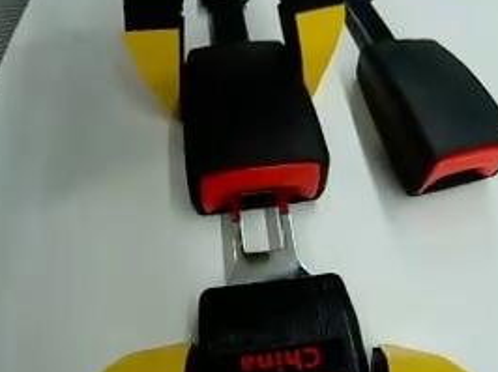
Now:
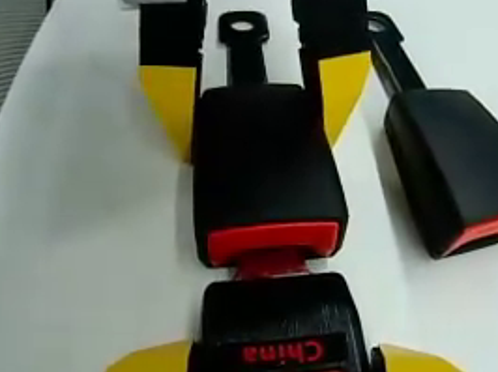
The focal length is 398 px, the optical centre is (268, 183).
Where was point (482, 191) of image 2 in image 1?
[452, 128]
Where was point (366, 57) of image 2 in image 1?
[339, 10]
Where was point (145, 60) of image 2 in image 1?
[130, 27]
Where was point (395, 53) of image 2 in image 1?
[366, 10]
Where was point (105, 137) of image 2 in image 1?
[93, 105]
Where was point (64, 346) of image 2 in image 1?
[63, 303]
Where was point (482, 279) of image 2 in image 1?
[462, 219]
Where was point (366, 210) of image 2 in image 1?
[344, 152]
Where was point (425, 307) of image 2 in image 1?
[408, 246]
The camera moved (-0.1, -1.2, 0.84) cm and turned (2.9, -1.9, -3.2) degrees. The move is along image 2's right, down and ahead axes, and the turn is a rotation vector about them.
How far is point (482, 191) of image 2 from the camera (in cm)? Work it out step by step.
Same point in image 1: (452, 128)
Lens distortion: too large to triangulate
Estimated depth ≈ 13.1 cm
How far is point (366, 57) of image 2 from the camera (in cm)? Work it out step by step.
Same point in image 1: (339, 10)
Lens distortion: too large to triangulate
Estimated depth ≈ 14.1 cm
